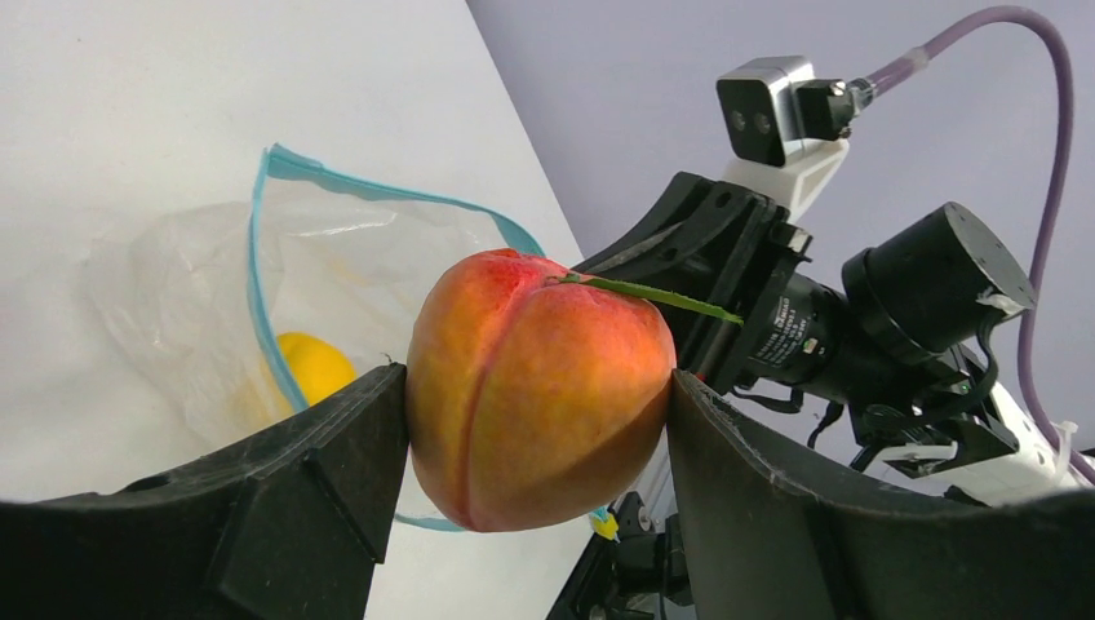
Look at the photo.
What width must the gripper clear to close on the peach (cm)? Round it.
Answer:
The peach: about 6cm.
i need the depth for the peach
(Unit: cm) Round it.
Answer:
Looks like 12cm.
